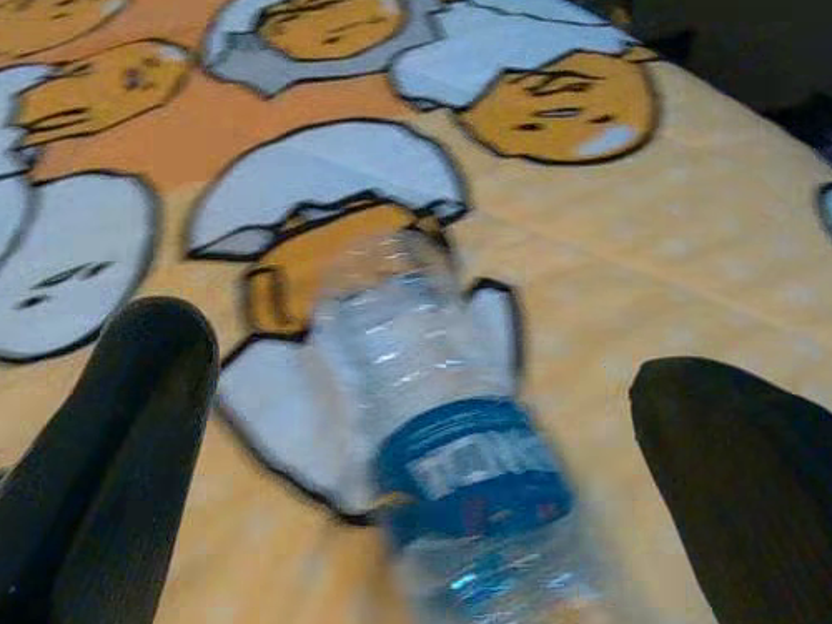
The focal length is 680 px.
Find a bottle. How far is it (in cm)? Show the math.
Pixel: (496, 568)
Edges: (378, 514), (553, 454)
Size in the image = sqrt((553 - 378)^2 + (514 - 454)^2) = 185 px
Physical size: about 5.3 cm
Depth = focal length * physical size / size in the image = 680 * 5.3 / 185 = 19.5 cm
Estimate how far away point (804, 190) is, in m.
0.320
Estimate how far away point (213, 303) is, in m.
0.294
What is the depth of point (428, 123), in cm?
37.7
